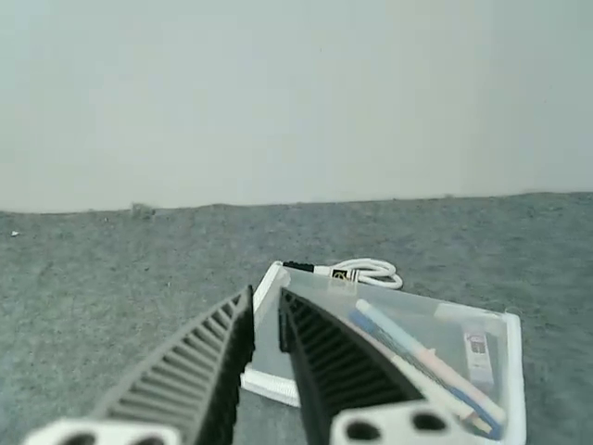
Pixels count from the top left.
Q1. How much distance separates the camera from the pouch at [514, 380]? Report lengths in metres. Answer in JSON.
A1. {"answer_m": 0.310}

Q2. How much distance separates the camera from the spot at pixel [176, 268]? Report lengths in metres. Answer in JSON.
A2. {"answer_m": 0.510}

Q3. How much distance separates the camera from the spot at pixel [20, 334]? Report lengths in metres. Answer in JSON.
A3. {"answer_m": 0.435}

